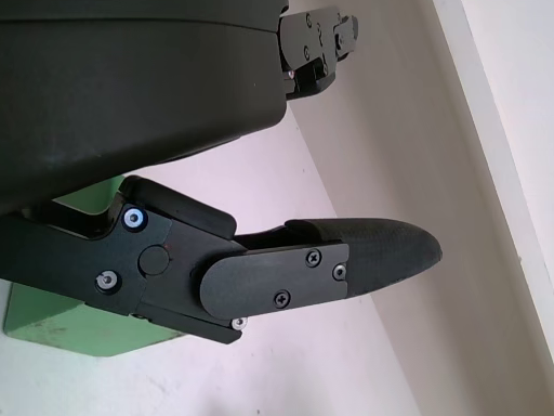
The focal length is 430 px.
Input: For this image, is the camera closer to point (2, 353) or not, when compared with point (53, 281)? (yes/no)
Output: No
Input: For this image, is the camera closer to point (104, 258) or not, when compared with point (7, 339)? (yes/no)
Output: Yes
Input: What depth would a depth sensor at the camera report for point (167, 312)? I need it in inches. Digits only.
Output: 3.2
Input: What is the direct line distance between point (2, 353) and point (53, 281)? I need it in inches. Digits only.
Output: 3.0
Input: dist point (192, 307) to point (104, 258)? I need it in inches. Digits only.
Output: 0.8
Input: Give the depth of point (192, 307) relative to the camera. I need it in inches. Digits only.
Output: 3.3
Input: Depth of point (153, 284) from the viewer? I need it in inches. Digits only.
Output: 3.1
